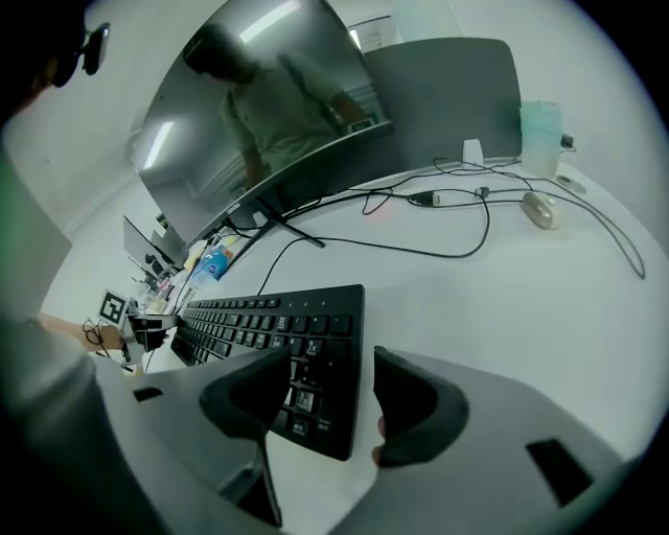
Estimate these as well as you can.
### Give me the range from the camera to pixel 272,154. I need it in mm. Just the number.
198

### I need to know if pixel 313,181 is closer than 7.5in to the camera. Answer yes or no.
No

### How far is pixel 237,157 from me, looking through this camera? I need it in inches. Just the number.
8.1

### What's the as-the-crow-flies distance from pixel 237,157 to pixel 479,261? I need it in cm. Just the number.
35.8

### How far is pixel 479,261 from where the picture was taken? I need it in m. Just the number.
0.117

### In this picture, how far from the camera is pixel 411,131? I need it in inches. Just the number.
8.3

